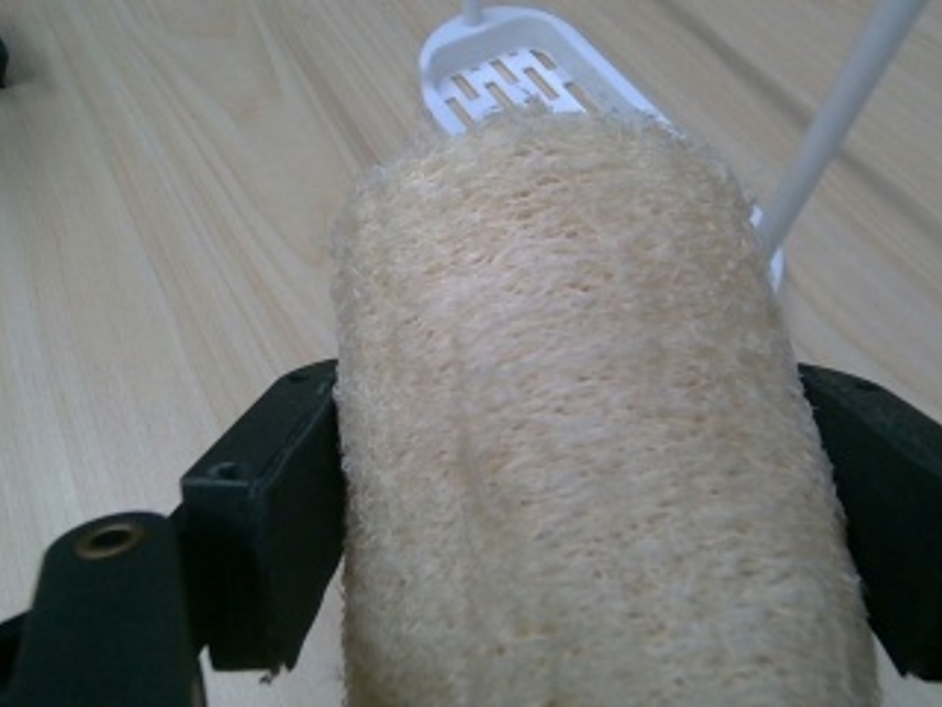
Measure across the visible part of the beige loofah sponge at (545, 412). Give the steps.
Actual span ≈ 5.8 cm
Endpoints: (340, 418), (808, 406)
Span in the image = √((808 - 340)² + (418 - 406)²) = 468 px
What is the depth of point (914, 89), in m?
0.264
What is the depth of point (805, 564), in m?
0.066
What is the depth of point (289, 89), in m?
0.256
